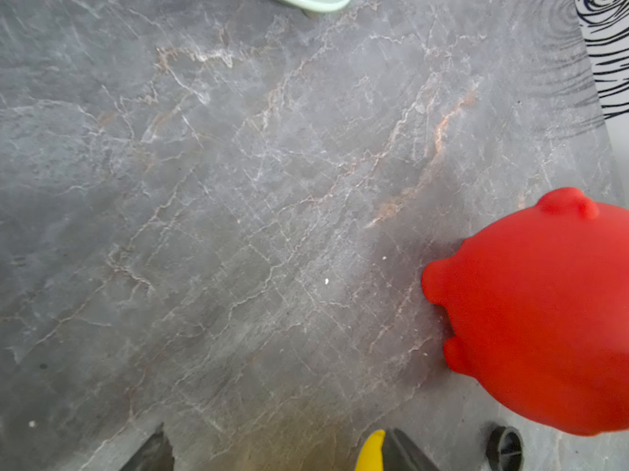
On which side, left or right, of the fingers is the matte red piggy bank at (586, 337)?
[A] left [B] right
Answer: [B] right
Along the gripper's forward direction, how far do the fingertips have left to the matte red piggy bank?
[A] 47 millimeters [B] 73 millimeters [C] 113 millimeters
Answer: [A] 47 millimeters
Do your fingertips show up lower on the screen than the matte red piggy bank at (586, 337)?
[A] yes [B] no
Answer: [A] yes
